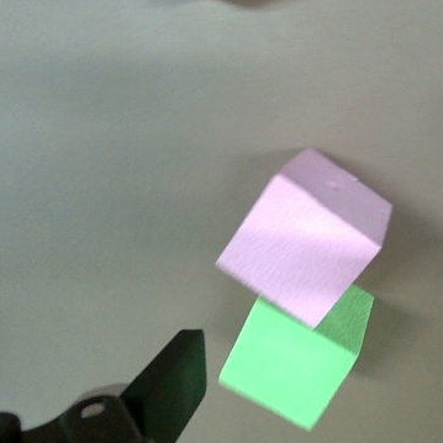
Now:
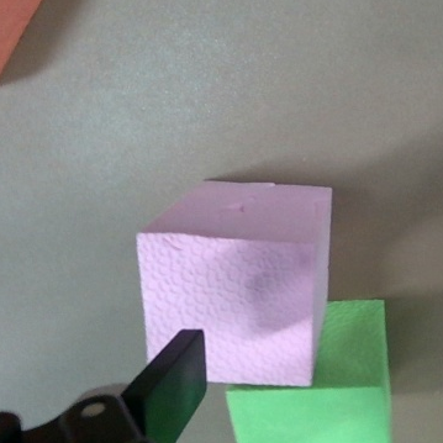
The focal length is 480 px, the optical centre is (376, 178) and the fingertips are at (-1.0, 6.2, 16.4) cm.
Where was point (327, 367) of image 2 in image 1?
[327, 322]
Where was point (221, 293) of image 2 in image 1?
[300, 239]
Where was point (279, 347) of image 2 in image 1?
[312, 294]
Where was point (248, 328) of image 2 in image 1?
[302, 271]
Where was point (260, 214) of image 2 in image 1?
[347, 200]
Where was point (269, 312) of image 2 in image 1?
[321, 269]
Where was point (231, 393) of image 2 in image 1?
[259, 304]
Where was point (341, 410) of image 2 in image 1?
[320, 354]
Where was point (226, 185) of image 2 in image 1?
[326, 161]
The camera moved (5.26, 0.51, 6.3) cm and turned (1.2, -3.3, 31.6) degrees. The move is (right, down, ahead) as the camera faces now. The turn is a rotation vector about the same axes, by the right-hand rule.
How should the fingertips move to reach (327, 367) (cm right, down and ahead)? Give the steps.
Same point in image 1: (327, 322)
Lens distortion: small
Corrected for the turn = (327, 322) rotated by (-1.2, 3.3, -31.6) degrees = (439, 330)
Shift in x = 439 - 327 = 112 px
Pixels from centre = 439 - 376 = 63 px
Depth = (focal length × move right - pixels from centre × move ahead) / shift = (480 × 5.26 - 63 × 6.3) / 112 = (2524.8 - 396.9) / 112 = 2127.9 / 112 = 19.0 cm
Right of the camera = (x - centre x) × depth / focal length = (327 - 376) × 19.0 / 480 = -1.9 cm
Down from the camera = (y - centre y) × depth / focal length = (367 - 178) × 19.0 / 480 = 7.5 cm
Offset = (right, down, depth) - fingertips = (-1.9, 7.5, 19.0) - (-1.0, 6.2, 16.4) = (-0.9, 1.3, 2.6) cm
Between the fingers? no
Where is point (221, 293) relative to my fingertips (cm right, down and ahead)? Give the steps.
Same point in image 1: (300, 239)
Lens distortion: small
Corrected for the turn = (300, 239) rotated by (-1.2, 3.3, -31.6) degrees = (372, 272)
Shift in x = 372 - 221 = 151 px
Pixels from centre = 372 - 376 = -4 px
Depth = (focal length × move right - pixels from centre × move ahead) / shift = (480 × 5.26 - (-4) × 6.3) / 151 = (2524.8 - (-25.2)) / 151 = 2550 / 151 = 16.9 cm
Right of the camera = (x - centre x) × depth / focal length = (221 - 376) × 16.9 / 480 = -5.5 cm
Down from the camera = (y - centre y) × depth / focal length = (293 - 178) × 16.9 / 480 = 4.0 cm
Offset = (right, down, depth) - fingertips = (-5.5, 4.0, 16.9) - (-1.0, 6.2, 16.4) = (-4.5, -2.2, 0.5) cm
Between the fingers? no
